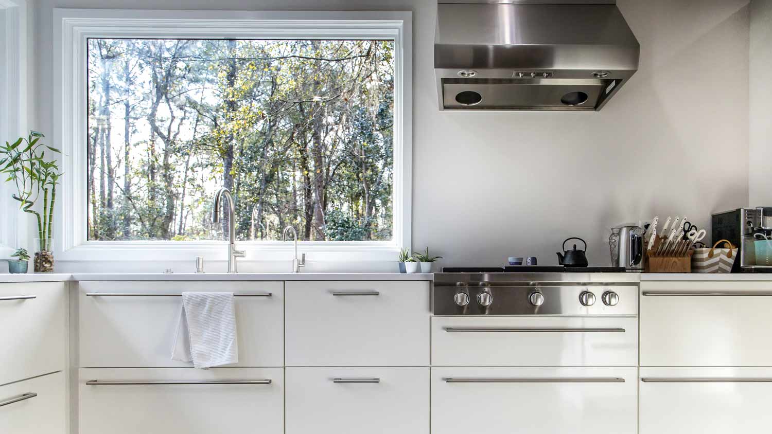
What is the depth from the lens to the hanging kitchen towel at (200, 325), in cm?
201.6
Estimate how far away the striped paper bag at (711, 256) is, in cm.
234.0
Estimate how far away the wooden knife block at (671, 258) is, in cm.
233.8
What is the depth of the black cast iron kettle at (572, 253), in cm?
234.2
